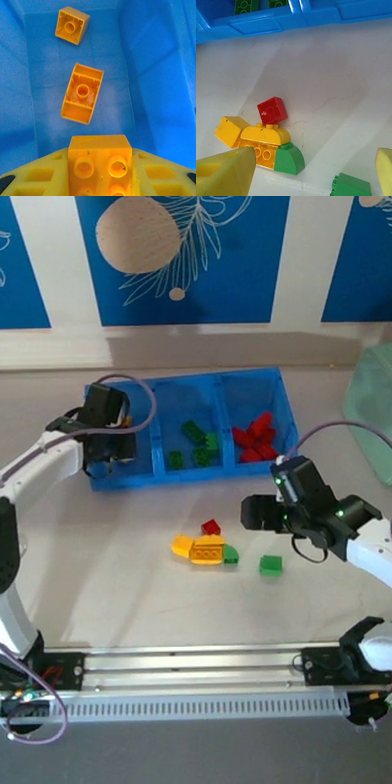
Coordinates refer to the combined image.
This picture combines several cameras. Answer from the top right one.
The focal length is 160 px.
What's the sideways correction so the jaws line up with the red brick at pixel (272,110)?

Maybe 6.0 centimeters to the left.

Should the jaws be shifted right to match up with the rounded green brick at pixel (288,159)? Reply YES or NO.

NO.

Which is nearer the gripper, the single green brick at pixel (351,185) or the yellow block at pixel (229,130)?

My pick is the single green brick.

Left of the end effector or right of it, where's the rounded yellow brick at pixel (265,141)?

Pretty sure it's left.

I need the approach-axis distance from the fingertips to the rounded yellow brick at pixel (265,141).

Roughly 9.4 centimeters.

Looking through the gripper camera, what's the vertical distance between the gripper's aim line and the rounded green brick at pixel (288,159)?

A correction of 8.6 centimeters down.

